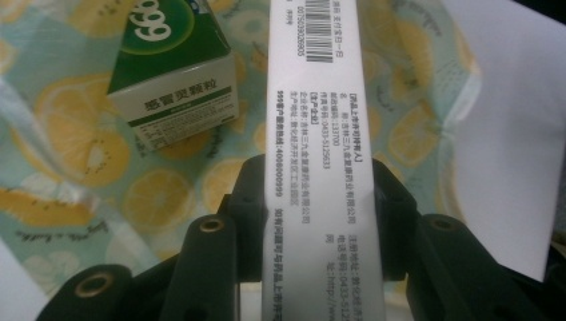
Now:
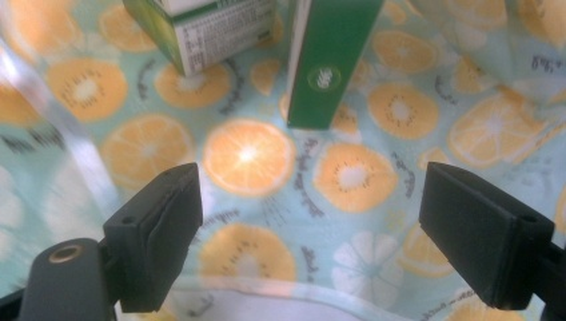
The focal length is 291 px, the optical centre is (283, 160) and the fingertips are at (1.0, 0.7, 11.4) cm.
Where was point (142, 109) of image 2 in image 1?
[144, 165]
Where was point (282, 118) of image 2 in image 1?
[257, 149]
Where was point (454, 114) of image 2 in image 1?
[391, 121]
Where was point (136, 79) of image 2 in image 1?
[133, 140]
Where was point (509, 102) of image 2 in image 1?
[426, 114]
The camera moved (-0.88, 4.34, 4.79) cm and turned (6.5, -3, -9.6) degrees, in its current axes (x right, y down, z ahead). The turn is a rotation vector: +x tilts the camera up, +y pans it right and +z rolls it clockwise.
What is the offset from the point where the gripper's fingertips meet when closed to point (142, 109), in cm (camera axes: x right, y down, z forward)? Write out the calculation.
Match in image 1: (144, 165)
Lens distortion: small
Corrected for the turn = (144, 165) rotated by (-6.5, 3, 9.6) degrees = (160, 176)
Disparity in y = 176 - 109 = 67 px
Pixels from centre = 176 - 160 = 16 px
Depth = (focal length × move down - pixels from centre × move ahead) / disparity = (291 × 4.34 - 16 × 4.79) / 67 = (1262.94 - 76.64) / 67 = 1186.3 / 67 = 17.7 cm
Right of the camera = (x - centre x) × depth / focal length = (142 - 283) × 17.7 / 291 = -8.6 cm
Down from the camera = (y - centre y) × depth / focal length = (109 - 160) × 17.7 / 291 = -3.1 cm
Offset = (right, down, depth) - fingertips = (-8.6, -3.1, 17.7) - (1.0, 0.7, 11.4) = (-9.6, -3.8, 6.3) cm
Would closing now pinch that exact spot? no
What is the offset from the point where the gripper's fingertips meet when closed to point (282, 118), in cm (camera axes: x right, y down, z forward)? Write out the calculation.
Match in image 1: (257, 149)
Lens distortion: small
Corrected for the turn = (257, 149) rotated by (-6.5, 3, 9.6) degrees = (272, 179)
Disparity in y = 179 - 118 = 61 px
Pixels from centre = 179 - 160 = 19 px
Depth = (focal length × move down - pixels from centre × move ahead) / disparity = (291 × 4.34 - 19 × 4.79) / 61 = (1262.94 - 91.01) / 61 = 1171.93 / 61 = 19.2 cm
Right of the camera = (x - centre x) × depth / focal length = (282 - 283) × 19.2 / 291 = -0.1 cm
Down from the camera = (y - centre y) × depth / focal length = (118 - 160) × 19.2 / 291 = -2.8 cm
Offset = (right, down, depth) - fingertips = (-0.1, -2.8, 19.2) - (1.0, 0.7, 11.4) = (-1.1, -3.5, 7.8) cm
Would closing now pinch that exact spot? no
